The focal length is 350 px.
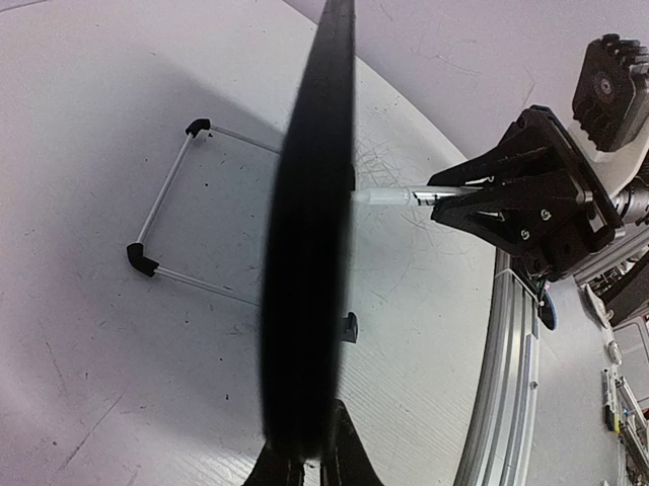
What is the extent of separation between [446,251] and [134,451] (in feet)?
1.282

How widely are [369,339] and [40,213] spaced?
0.273 metres

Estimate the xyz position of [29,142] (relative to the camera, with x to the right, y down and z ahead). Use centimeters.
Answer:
(-22.7, -7.5, 20.2)

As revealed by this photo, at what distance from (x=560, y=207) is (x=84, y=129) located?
340 mm

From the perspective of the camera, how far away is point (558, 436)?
1.138 ft

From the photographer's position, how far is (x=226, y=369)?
206mm

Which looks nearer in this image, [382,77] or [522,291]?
[522,291]

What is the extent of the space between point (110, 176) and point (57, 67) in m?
0.159

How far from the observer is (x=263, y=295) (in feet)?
0.815

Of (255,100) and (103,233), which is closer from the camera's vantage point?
(103,233)

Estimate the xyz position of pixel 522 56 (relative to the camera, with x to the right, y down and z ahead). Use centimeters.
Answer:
(40.3, -35.2, 52.6)

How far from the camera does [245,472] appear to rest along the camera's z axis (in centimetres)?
17.4

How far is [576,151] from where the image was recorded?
15.8 centimetres

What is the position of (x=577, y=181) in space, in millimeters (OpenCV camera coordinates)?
(137, -29, 144)

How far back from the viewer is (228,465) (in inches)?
6.77

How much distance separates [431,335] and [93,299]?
294 millimetres

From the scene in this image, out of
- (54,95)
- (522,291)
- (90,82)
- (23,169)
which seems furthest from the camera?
(522,291)

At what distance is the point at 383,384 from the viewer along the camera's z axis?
10.28 inches

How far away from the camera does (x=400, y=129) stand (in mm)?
541

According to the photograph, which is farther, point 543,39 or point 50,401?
point 543,39

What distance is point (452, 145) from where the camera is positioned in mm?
645

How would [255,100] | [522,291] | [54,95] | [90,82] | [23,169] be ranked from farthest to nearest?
[522,291] → [255,100] → [90,82] → [54,95] → [23,169]

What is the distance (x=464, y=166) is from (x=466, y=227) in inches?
1.34
